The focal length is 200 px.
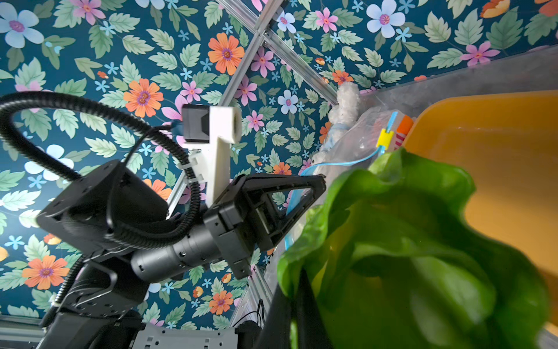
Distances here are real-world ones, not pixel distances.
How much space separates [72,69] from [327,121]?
808mm

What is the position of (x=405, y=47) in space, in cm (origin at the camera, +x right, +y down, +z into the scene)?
(28.1, -27.4, 47.0)

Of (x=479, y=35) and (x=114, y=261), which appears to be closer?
(x=114, y=261)

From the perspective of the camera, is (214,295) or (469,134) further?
(214,295)

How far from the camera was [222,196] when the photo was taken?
17.5 cm

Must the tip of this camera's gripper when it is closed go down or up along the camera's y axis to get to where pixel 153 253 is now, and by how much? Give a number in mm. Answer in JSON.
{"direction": "down", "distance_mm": 23}

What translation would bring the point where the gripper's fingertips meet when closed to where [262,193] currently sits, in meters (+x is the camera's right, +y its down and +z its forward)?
(-0.024, -0.030, 0.087)

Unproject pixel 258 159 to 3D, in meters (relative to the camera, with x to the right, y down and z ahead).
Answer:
(-0.111, -0.036, 0.749)

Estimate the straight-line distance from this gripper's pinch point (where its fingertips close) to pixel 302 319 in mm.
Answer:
34

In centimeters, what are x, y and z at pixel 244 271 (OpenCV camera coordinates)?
(-3.9, 8.4, 17.3)

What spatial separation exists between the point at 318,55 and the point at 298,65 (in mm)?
98

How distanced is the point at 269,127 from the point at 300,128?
13.6 centimetres

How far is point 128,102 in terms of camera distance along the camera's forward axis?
55.4 cm

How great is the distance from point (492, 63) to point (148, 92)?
2.745ft

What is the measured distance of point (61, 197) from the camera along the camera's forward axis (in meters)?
0.16

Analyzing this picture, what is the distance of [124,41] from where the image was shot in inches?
20.93

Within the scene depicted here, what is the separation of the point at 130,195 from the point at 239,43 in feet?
2.09

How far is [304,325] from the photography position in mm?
60

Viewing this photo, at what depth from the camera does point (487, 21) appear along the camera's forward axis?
0.34 meters

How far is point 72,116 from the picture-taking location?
512 mm

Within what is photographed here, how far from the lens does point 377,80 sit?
0.61 metres

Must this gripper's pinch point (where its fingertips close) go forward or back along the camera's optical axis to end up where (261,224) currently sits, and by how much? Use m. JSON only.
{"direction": "forward", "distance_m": 0.086}

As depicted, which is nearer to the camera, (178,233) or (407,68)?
(178,233)

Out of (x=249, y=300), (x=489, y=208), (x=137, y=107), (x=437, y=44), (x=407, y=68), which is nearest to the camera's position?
(x=489, y=208)

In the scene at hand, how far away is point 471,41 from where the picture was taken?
1.260ft

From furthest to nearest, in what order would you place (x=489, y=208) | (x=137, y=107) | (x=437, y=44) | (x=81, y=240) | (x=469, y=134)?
(x=137, y=107) → (x=437, y=44) → (x=469, y=134) → (x=489, y=208) → (x=81, y=240)

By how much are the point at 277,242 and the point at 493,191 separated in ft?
1.16
